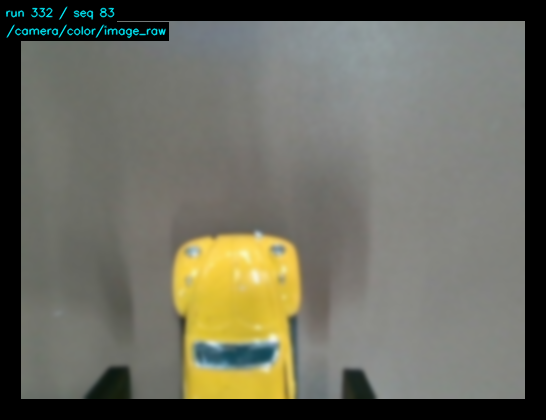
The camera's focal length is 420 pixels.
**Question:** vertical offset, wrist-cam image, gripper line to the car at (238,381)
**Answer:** up by 0.4 inches

